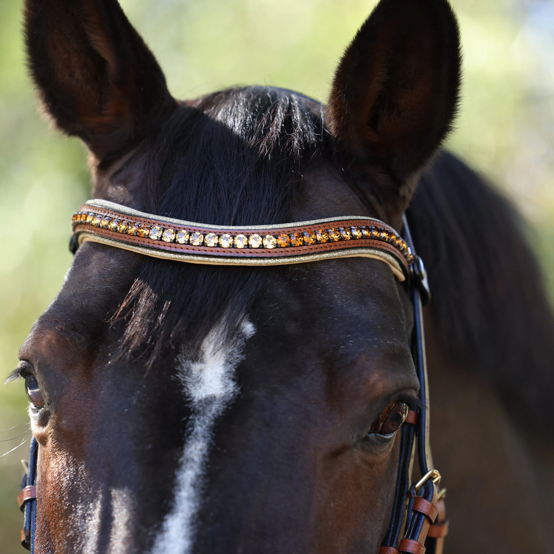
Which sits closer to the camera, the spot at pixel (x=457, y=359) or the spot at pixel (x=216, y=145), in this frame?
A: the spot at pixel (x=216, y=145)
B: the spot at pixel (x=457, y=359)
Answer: A: the spot at pixel (x=216, y=145)
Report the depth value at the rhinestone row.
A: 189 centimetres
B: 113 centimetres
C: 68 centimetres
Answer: C: 68 centimetres
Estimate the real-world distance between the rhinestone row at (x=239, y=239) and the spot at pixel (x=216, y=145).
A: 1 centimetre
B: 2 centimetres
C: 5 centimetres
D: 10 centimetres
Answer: D: 10 centimetres
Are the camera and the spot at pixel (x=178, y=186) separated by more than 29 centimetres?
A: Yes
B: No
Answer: A: Yes
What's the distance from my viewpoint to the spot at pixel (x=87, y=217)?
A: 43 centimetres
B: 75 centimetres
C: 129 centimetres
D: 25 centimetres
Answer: B: 75 centimetres
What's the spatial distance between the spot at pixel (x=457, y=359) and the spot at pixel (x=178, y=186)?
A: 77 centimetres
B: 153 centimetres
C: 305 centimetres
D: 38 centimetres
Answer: D: 38 centimetres
